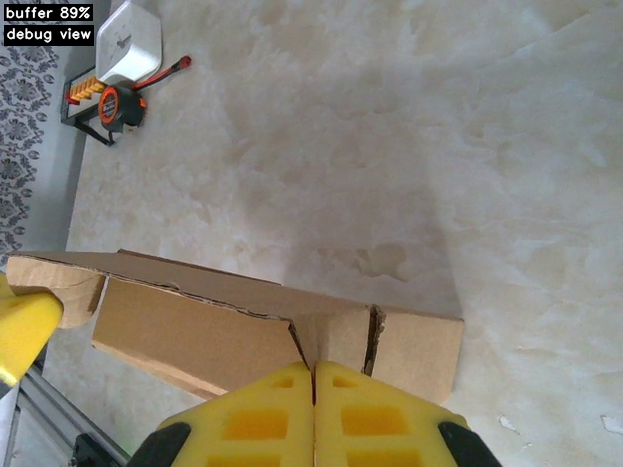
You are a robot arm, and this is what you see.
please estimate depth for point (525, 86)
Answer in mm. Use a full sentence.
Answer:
By my estimate, point (525, 86) is 242 millimetres from the camera.
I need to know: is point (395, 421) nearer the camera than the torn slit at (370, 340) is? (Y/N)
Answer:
Y
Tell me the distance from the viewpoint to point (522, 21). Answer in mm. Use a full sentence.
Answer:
The distance between the lens and point (522, 21) is 247 millimetres.
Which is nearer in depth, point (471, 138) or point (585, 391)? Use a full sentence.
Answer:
When point (471, 138) and point (585, 391) are compared by distance to the camera, the closer is point (585, 391).
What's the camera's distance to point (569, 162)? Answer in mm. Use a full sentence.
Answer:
In this image, the depth of point (569, 162) is roughly 224 millimetres.
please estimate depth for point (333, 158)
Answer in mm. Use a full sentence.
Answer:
Point (333, 158) sits 320 millimetres from the camera.
